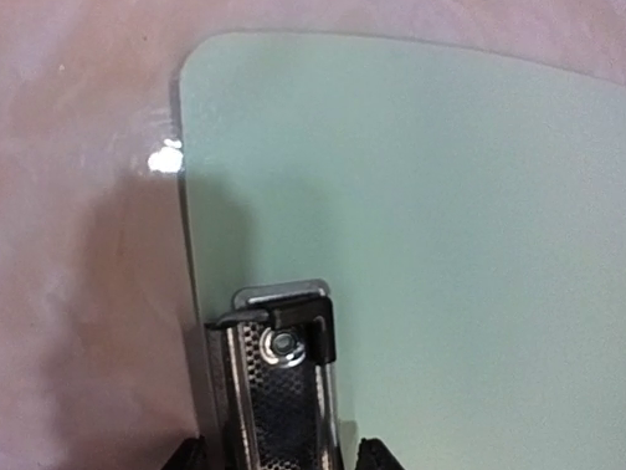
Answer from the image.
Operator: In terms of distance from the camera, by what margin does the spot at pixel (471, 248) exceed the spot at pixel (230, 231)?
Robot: 2.2 cm
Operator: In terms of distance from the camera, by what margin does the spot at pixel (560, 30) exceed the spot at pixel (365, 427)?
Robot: 2.3 cm
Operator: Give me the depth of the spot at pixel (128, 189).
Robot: 8.4 cm
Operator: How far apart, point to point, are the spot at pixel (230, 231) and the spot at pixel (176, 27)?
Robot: 4.9 cm
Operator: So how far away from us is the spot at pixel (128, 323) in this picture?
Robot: 8.5 cm
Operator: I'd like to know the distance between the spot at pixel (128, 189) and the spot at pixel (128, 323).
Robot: 2.9 cm
